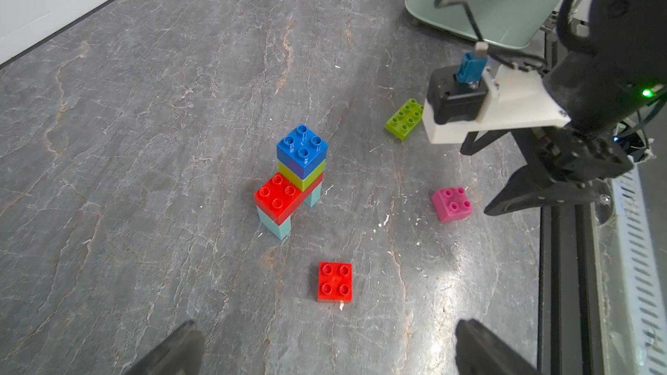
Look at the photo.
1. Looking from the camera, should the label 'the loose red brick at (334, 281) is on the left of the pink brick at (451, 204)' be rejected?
no
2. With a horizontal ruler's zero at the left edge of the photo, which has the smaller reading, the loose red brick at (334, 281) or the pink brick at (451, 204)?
the loose red brick
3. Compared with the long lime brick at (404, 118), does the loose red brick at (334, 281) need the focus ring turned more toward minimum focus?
yes
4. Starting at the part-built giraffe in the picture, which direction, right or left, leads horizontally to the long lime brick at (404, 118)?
right
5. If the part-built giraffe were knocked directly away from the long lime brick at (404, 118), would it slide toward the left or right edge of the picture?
left
